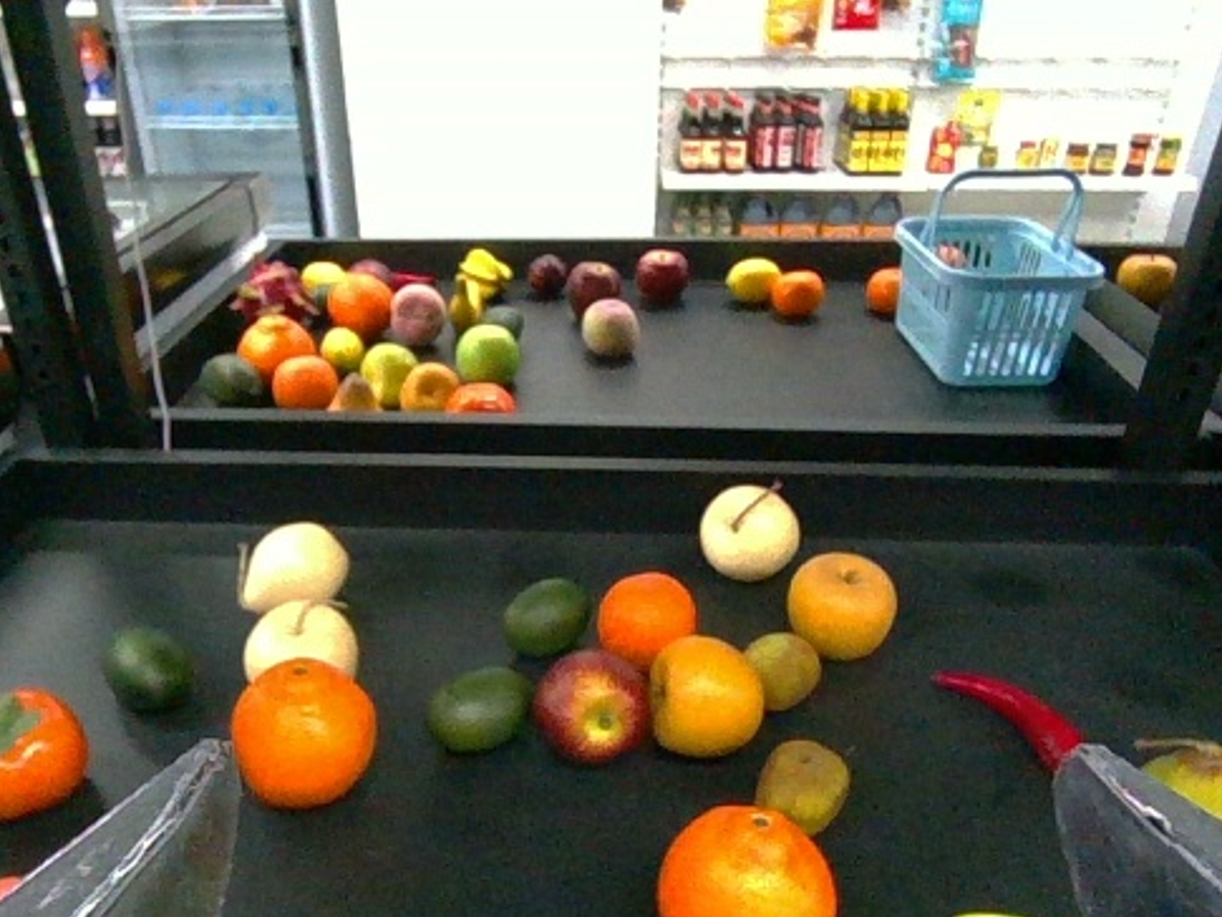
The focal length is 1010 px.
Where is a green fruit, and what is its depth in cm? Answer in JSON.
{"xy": [482, 709], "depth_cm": 72.0}
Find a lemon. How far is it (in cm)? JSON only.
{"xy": [749, 280], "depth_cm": 184.1}
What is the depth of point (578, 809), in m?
0.683
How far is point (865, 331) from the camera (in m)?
1.701
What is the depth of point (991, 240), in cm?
164.0
